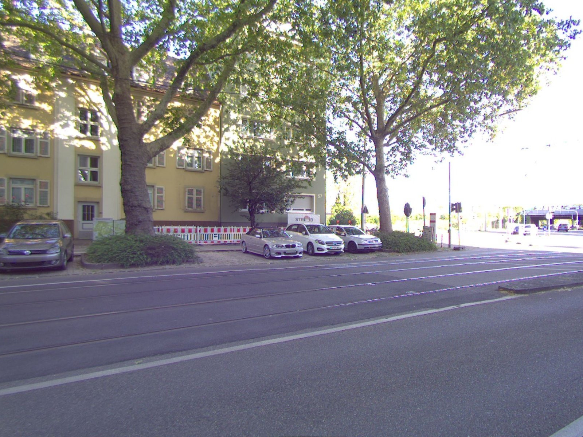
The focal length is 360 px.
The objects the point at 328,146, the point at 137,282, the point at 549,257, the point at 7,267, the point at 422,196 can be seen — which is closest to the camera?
the point at 137,282

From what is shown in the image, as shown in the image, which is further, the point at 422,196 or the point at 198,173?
the point at 198,173

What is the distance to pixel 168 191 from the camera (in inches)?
1044

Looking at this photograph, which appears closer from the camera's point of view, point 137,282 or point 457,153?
point 137,282

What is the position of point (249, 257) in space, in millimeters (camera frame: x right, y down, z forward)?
(-1785, 1602, 15525)

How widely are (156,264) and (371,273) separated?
772cm

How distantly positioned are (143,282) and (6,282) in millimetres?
3121

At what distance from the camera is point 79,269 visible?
38.7 ft

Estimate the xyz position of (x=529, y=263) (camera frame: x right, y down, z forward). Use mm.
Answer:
(8315, 1524, 12125)

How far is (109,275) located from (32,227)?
4506 millimetres

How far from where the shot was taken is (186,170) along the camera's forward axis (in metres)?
27.2

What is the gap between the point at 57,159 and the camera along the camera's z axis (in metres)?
23.0

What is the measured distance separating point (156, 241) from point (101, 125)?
1456 cm

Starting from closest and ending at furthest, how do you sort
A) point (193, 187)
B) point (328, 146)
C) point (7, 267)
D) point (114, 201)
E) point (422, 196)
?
point (7, 267)
point (328, 146)
point (422, 196)
point (114, 201)
point (193, 187)

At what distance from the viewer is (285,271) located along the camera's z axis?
33.4 feet

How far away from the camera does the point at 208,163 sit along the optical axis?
28.0 meters

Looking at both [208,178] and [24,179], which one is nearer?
[24,179]

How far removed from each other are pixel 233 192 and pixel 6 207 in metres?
12.9

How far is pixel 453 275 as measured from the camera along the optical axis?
9.37 meters

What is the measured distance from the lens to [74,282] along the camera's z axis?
28.0ft

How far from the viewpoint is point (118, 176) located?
14.4 meters

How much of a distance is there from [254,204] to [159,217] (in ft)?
22.5

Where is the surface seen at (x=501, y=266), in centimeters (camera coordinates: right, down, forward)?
(694, 151, 1151)
